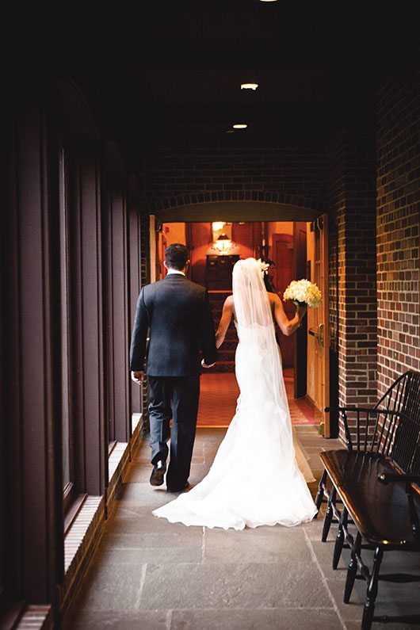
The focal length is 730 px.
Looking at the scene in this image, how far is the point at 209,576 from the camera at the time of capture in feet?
12.6

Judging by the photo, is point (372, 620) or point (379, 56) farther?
point (379, 56)

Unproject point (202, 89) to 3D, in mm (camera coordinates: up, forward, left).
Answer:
(1868, 6059, 62)

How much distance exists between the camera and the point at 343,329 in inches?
289

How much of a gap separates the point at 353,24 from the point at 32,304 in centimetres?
286

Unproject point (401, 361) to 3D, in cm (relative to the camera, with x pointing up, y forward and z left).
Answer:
(-33, 509, -134)

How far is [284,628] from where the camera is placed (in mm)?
3229

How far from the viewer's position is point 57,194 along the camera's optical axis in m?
3.15

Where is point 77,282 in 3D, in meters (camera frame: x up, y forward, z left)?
(0.20, 4.55, 0.83)

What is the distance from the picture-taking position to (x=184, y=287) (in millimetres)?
5461

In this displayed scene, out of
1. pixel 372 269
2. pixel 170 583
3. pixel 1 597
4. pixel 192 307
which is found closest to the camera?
pixel 1 597

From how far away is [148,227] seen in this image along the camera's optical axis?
26.5 ft

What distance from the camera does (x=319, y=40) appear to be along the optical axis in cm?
489

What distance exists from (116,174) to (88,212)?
1.79m

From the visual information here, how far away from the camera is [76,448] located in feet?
15.0

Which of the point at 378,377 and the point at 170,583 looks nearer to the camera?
the point at 170,583

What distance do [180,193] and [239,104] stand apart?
1689 millimetres

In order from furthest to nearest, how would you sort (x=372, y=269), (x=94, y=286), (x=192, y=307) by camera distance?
(x=372, y=269) → (x=192, y=307) → (x=94, y=286)

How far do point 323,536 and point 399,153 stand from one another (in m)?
2.65

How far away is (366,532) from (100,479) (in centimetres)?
205

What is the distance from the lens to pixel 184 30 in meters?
4.66

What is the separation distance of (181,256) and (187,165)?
110 inches
